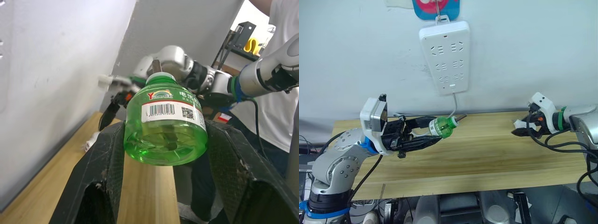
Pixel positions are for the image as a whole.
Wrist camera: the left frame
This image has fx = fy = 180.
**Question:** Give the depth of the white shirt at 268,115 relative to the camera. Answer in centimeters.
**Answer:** Estimated at 77.3 centimeters.

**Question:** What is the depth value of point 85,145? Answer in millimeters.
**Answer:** Approximately 427 millimeters.

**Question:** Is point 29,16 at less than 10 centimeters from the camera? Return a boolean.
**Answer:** False

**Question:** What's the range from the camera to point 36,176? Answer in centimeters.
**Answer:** Looks like 32.1 centimeters.

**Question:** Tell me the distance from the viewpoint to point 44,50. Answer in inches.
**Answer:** I'd say 9.3 inches.

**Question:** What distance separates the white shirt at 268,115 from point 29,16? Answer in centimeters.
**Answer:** Around 86.8 centimeters, point to point.

